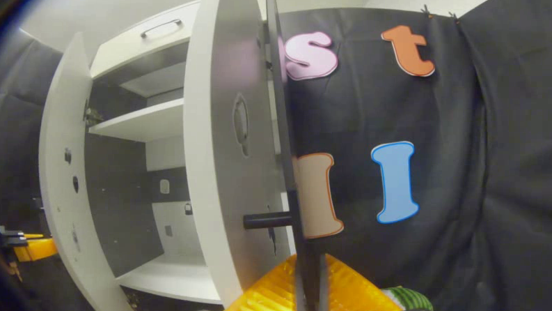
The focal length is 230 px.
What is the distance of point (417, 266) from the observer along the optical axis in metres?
0.369

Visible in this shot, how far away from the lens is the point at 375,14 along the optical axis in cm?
39.8

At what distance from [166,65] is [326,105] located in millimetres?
310

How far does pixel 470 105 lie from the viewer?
34.3cm

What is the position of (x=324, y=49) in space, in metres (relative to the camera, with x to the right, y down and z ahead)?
(0.096, -0.261, 0.424)

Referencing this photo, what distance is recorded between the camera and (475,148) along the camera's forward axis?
13.78 inches

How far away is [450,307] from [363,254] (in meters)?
0.383

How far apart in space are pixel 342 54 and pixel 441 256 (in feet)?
1.855

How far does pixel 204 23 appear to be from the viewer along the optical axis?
7.1 centimetres

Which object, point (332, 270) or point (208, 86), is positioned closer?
point (208, 86)

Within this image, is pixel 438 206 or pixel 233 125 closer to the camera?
pixel 233 125

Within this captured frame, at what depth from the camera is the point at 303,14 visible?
0.435 meters

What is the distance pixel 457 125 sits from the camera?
1.160 ft

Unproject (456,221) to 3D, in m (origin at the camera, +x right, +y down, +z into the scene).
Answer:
(0.390, 0.163, 0.353)

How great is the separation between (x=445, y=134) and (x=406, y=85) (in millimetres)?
144

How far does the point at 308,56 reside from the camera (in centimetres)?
43.2

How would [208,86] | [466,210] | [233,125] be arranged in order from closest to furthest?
[208,86], [233,125], [466,210]

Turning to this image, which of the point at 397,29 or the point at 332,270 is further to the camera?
the point at 397,29

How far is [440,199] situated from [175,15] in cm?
63.5

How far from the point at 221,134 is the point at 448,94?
0.504m

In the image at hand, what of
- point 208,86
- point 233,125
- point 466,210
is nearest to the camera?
point 208,86

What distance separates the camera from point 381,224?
39.3 cm

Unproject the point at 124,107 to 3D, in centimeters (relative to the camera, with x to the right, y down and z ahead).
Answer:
(-28.9, -10.3, 34.2)
